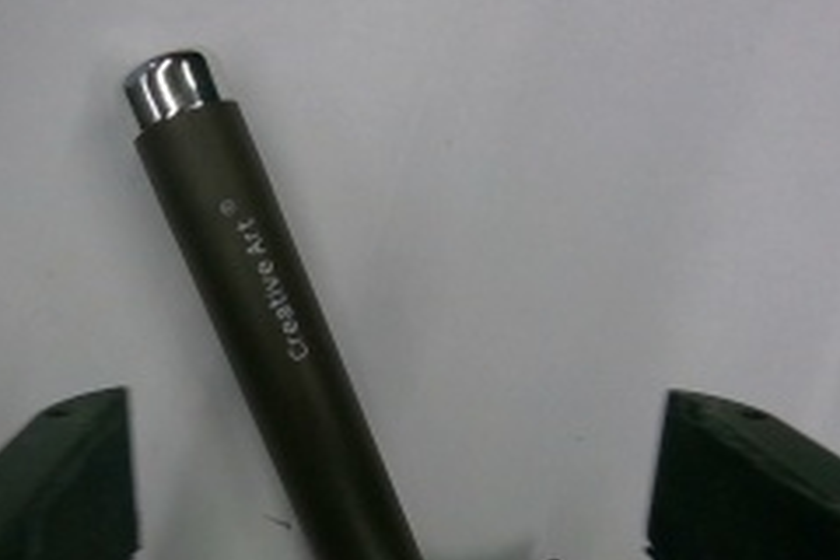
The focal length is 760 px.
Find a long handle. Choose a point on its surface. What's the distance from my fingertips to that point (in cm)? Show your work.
Where the fingertips would meet: at (387, 435), depth ≈ 11.2 cm
Long handle: at (201, 162), depth ≈ 12.3 cm
Forward = object depth - fingertip depth = 12.3 - 11.2 = 1.1 cm
Right of the fingertips ≈ -2.9 cm
Down from the fingertips ≈ -4.3 cm
Total distance = sqrt(forward^2 + right^2 + down^2) = sqrt(1.1^2 + (-2.9)^2 + (-4.3)^2) = 5.3 cm
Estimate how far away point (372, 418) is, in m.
0.151
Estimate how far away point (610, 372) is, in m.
0.159
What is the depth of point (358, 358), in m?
0.150
